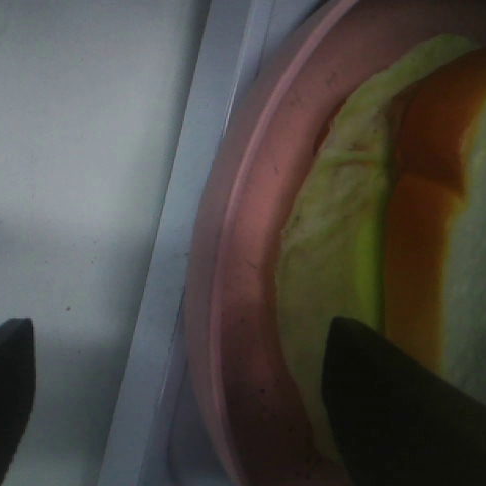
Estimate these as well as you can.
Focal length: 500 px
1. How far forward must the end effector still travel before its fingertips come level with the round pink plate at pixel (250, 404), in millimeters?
The round pink plate at pixel (250, 404) is 28 mm ahead.
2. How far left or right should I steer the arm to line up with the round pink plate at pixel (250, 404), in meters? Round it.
Something like 0.02 m to the right.
